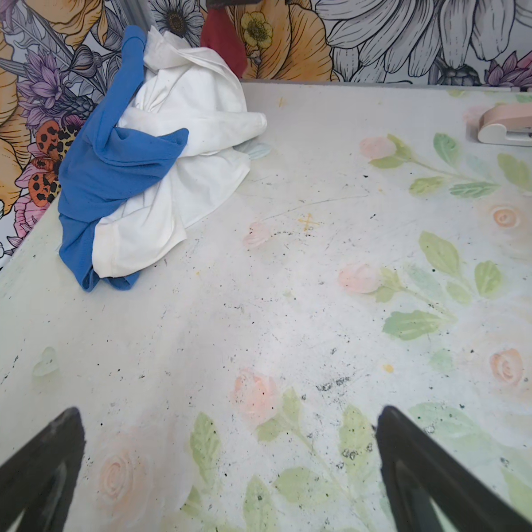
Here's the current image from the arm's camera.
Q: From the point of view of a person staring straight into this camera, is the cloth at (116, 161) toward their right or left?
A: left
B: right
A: B
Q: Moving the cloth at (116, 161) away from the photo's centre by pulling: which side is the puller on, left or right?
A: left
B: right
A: A
